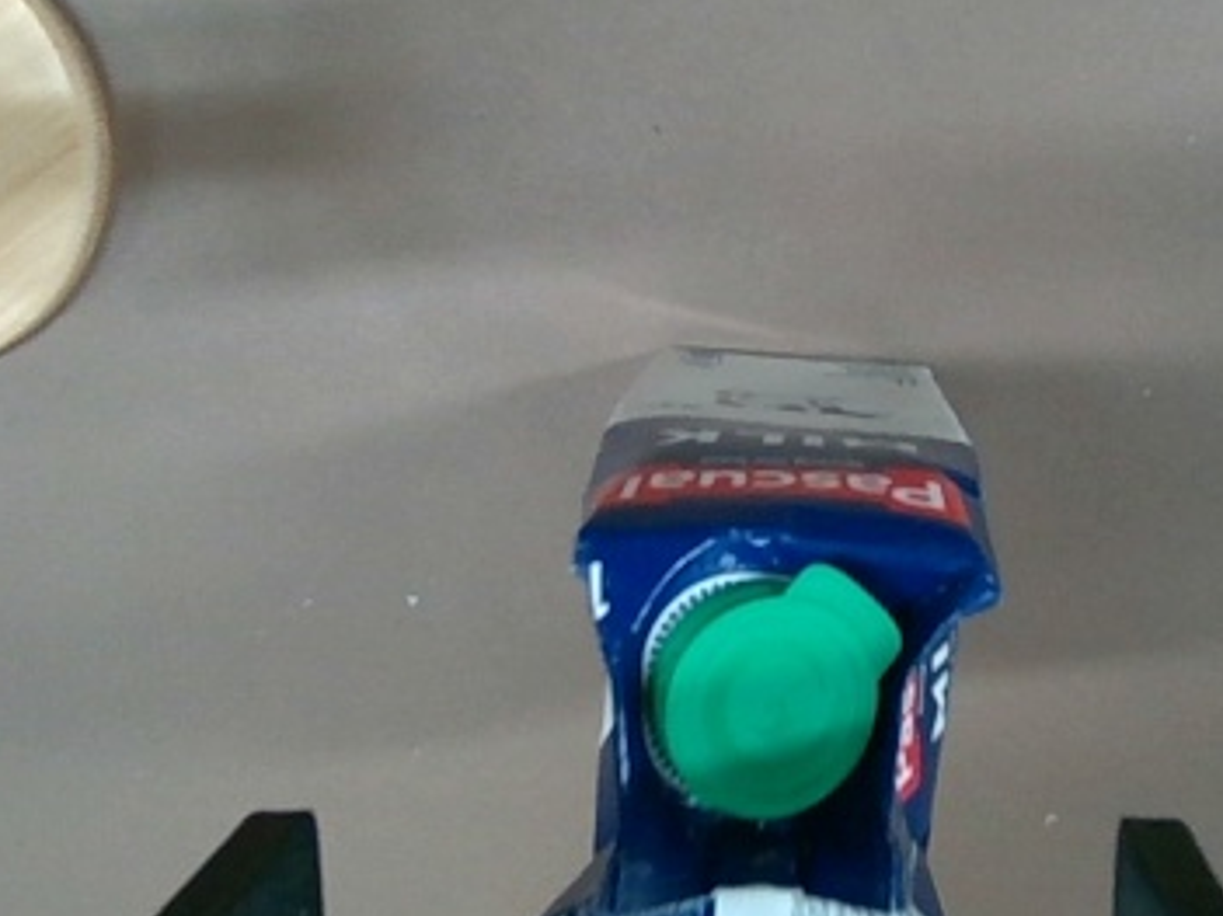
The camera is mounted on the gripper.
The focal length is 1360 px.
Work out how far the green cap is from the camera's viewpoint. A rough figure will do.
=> The camera is 181 mm from the green cap.
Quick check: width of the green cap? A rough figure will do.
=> Looks like 35 mm.
